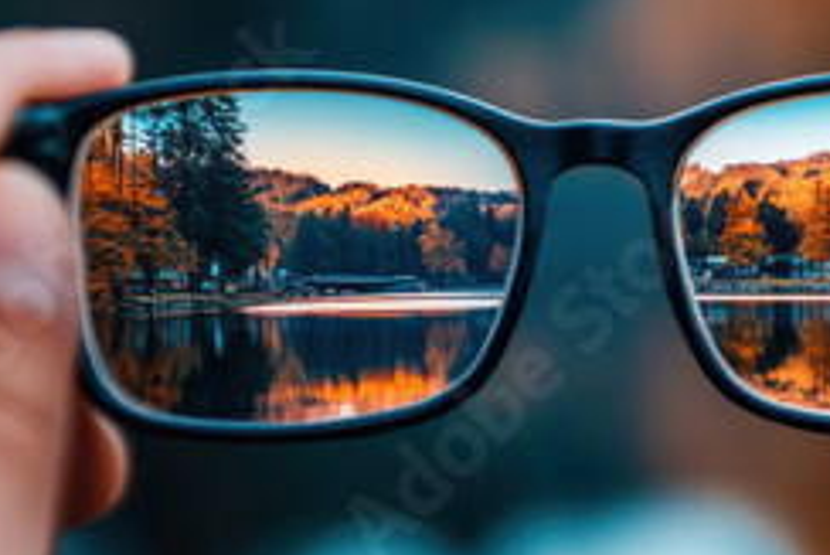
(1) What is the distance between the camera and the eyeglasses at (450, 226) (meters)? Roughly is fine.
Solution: The camera is 0.15 m from the eyeglasses at (450, 226).
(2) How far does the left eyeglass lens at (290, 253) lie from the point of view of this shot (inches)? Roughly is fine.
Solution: The camera is 5 in from the left eyeglass lens at (290, 253).
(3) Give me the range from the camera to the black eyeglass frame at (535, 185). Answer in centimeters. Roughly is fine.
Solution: 15 cm or so.
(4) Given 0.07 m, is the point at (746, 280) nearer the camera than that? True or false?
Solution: false
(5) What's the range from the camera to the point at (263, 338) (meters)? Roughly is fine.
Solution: It's roughly 0.14 m from the lens.
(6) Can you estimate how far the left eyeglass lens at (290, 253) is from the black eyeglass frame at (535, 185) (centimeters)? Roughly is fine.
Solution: Estimated: 3 cm.
